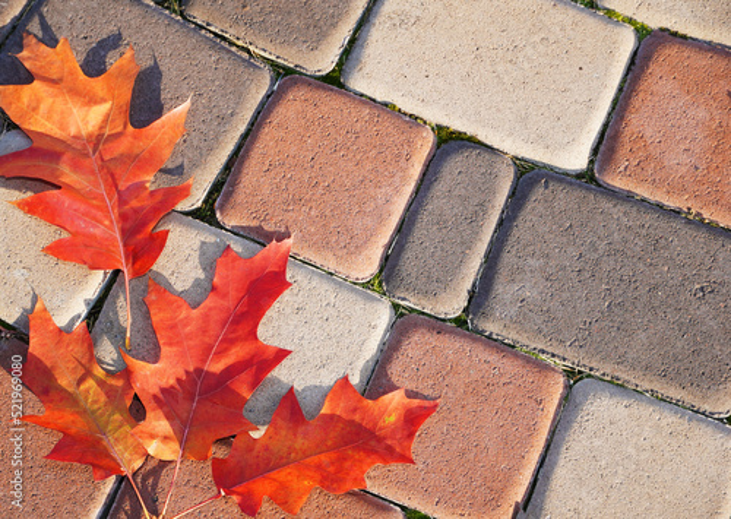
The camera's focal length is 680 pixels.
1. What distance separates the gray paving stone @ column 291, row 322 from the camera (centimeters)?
Approximately 48.3 centimeters.
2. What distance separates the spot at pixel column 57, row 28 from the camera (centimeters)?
Approximately 49.1 centimeters.
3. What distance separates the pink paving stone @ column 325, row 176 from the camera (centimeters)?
Approximately 48.8 centimeters.
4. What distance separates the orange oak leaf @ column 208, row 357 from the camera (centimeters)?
Approximately 44.4 centimeters.
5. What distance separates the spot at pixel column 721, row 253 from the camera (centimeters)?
Approximately 48.9 centimeters.
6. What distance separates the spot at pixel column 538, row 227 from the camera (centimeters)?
Approximately 48.9 centimeters.
